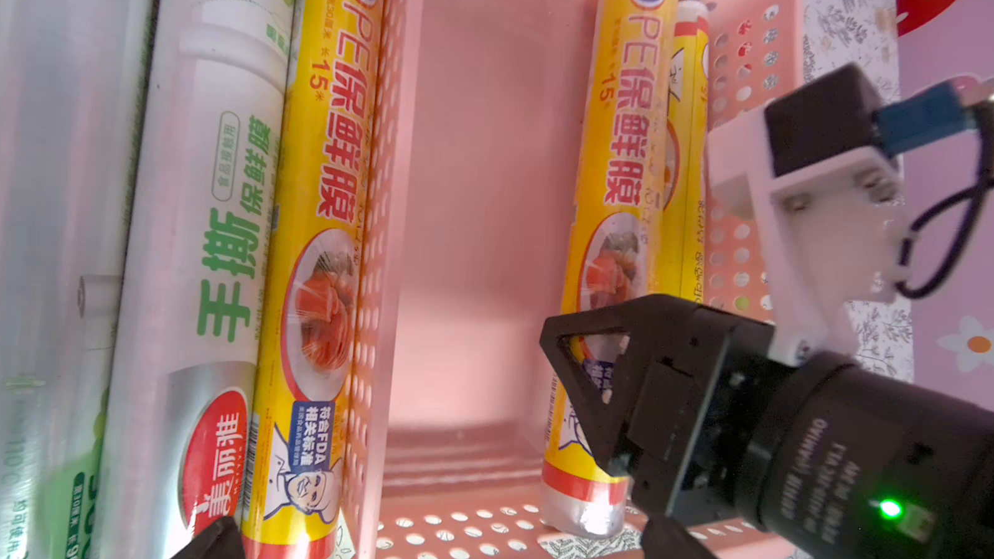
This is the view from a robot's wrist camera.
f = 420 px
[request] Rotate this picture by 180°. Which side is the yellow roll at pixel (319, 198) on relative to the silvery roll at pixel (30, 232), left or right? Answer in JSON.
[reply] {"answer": "left"}
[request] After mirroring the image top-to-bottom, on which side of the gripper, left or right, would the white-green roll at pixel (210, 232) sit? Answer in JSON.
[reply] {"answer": "left"}
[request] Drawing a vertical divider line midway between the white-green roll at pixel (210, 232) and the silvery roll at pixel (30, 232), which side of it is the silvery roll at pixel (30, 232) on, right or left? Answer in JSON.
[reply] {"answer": "left"}
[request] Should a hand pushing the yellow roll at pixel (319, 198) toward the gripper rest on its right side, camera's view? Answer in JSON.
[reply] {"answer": "no"}
